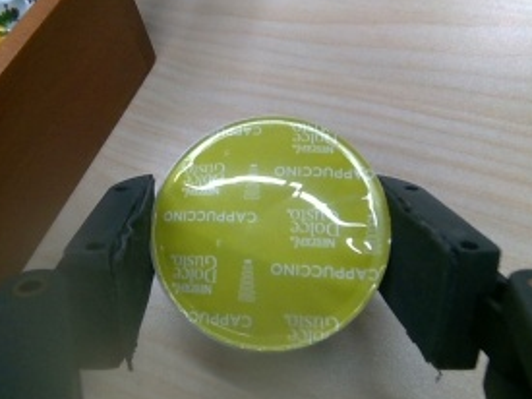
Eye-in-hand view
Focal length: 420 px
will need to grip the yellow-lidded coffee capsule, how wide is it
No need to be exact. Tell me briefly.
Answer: I'd say 4cm.
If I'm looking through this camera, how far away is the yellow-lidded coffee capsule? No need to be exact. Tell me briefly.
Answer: It's 8cm away.
